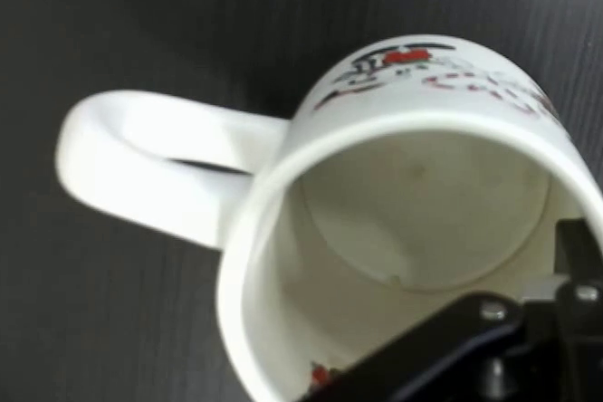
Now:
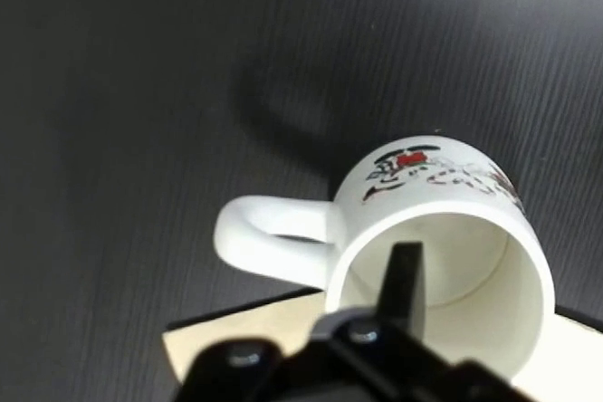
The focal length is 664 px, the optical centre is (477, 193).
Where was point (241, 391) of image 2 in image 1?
on the gripper
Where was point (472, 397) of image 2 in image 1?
on the gripper
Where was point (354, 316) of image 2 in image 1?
on the gripper
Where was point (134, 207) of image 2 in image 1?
hidden
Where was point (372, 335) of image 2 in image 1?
on the gripper
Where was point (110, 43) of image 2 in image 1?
out of view
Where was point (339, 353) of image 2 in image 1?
on the gripper
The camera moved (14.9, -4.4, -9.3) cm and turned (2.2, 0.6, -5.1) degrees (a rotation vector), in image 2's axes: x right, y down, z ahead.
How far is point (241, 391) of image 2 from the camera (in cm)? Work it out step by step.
Same point in image 1: it moves with the camera, so can't triangulate
Estimated depth: about 9.8 cm
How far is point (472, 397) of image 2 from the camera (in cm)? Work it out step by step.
Same point in image 1: it moves with the camera, so can't triangulate
Estimated depth: about 9.1 cm
